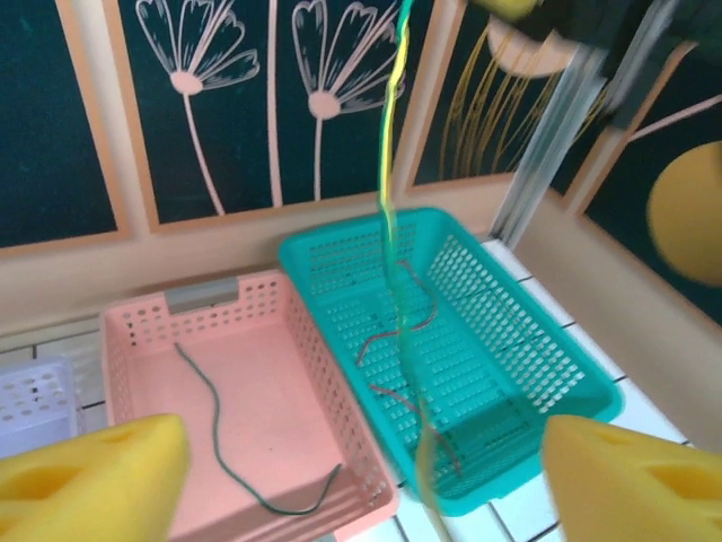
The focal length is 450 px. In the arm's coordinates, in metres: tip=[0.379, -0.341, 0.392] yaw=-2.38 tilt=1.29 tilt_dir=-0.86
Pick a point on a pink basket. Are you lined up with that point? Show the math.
Pink basket: at (291, 418)
Where the gripper would land if lowered vertically: below the picture
Error right in the picture: about -0.005 m
Error up in the picture: about 0.206 m
Picture right, in the arm's axes = (cos(yaw), sin(yaw)) = (cos(-2.38), sin(-2.38)) = (-0.724, -0.690)
Picture up, in the arm's axes = (-sin(yaw), cos(yaw)) = (0.690, -0.724)
Move = error right * picture right + error up * picture up = -0.005 * (-0.724, -0.690) + 0.206 * (0.690, -0.724) = (0.146, -0.146) m
New position = tip + move = (0.379, -0.341) + (0.146, -0.146) = (0.525, -0.487) m
Length of the move = sqrt(0.146^2 + (-0.146)^2) = 0.206 m
Lined up (within 0.02 m)? 0.206 >= 0.02, so no
